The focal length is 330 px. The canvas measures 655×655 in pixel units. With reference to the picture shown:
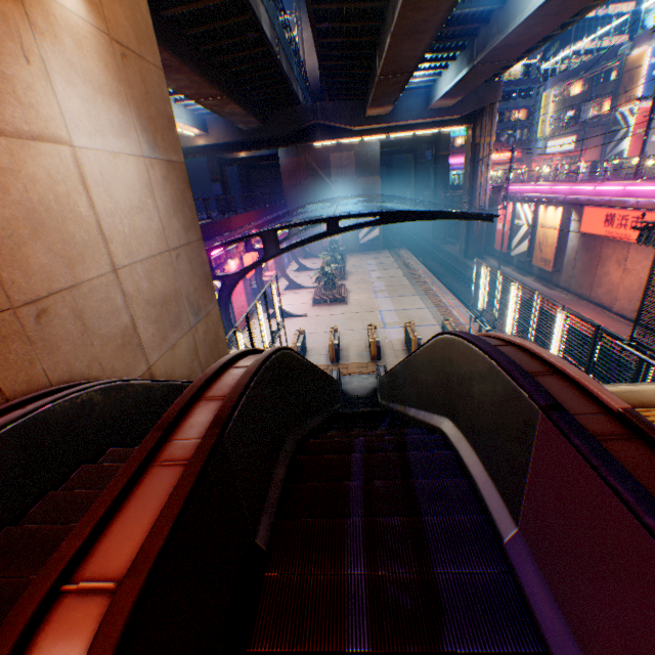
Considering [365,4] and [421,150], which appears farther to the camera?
[421,150]

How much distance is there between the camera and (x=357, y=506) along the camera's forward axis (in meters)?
2.36

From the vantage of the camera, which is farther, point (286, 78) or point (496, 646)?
point (286, 78)

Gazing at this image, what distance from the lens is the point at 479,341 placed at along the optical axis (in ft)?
7.70

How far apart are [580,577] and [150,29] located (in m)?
8.63

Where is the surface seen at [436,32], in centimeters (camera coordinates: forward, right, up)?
(1376, 458, 1240)

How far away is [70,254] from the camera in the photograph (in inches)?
147

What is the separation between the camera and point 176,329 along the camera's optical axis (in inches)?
231

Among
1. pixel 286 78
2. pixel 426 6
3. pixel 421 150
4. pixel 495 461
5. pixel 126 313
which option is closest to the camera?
pixel 495 461

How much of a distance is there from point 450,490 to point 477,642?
91 cm

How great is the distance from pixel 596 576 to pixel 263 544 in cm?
169

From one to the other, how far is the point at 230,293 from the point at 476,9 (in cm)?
1721

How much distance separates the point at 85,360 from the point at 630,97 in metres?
48.3

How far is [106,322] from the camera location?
4219 millimetres

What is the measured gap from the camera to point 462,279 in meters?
31.9

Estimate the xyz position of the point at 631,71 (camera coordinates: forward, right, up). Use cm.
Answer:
(3147, 2926, 2463)

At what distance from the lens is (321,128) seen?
31094 mm

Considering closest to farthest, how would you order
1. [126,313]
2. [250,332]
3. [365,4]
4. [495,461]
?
[495,461] < [126,313] < [250,332] < [365,4]

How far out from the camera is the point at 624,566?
111 centimetres

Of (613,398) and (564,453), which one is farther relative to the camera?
(613,398)

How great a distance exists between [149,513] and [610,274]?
24.7 meters

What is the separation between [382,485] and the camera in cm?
250

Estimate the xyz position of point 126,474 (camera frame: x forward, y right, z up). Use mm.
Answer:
(1446, -888, -649)
